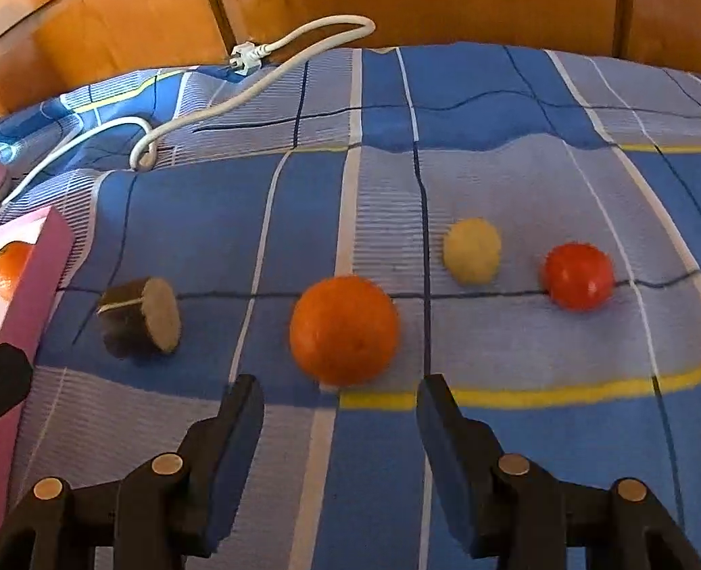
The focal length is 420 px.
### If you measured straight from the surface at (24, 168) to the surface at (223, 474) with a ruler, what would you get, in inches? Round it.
Looks like 18 in.

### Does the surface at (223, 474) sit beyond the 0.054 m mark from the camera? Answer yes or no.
Yes.

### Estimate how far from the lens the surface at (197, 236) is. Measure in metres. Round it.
Somewhere near 0.21 m.

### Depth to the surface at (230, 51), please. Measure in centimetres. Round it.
The surface at (230, 51) sits about 35 cm away.

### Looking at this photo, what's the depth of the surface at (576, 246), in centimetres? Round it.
Looks like 15 cm.

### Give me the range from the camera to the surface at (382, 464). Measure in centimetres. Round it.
13 cm.

